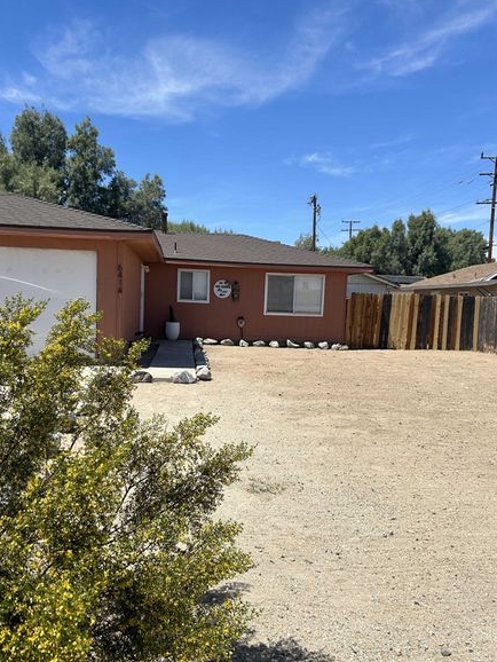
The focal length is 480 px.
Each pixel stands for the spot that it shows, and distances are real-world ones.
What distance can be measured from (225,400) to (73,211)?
21.0 feet

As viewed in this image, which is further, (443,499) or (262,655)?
(443,499)

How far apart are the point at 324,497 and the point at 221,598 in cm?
162

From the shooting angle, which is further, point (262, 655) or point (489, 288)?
point (489, 288)

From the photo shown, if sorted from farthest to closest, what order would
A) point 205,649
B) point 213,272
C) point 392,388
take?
point 213,272 > point 392,388 > point 205,649

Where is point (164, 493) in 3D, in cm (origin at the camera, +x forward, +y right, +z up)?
(211, -37, -71)

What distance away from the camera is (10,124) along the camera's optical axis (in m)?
36.7

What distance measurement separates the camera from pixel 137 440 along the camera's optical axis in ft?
7.15

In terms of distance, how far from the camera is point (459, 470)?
4960 mm

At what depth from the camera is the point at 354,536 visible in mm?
3519

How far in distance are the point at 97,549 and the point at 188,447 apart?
756 millimetres

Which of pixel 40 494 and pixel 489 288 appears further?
pixel 489 288

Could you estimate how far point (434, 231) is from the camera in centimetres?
5472

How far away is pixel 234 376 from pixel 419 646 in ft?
25.1

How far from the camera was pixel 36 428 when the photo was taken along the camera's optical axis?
6.15ft

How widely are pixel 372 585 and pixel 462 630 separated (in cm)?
53

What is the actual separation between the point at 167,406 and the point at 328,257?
36.4 feet

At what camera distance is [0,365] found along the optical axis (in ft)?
5.99

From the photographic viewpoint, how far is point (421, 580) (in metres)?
2.99

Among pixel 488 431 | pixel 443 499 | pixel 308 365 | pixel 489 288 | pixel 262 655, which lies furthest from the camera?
pixel 489 288

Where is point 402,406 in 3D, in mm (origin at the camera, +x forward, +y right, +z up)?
(7796, 2480, -1209)

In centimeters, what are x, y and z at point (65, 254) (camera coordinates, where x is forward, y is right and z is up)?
(976, -371, 154)

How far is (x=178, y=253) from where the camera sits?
15930 millimetres
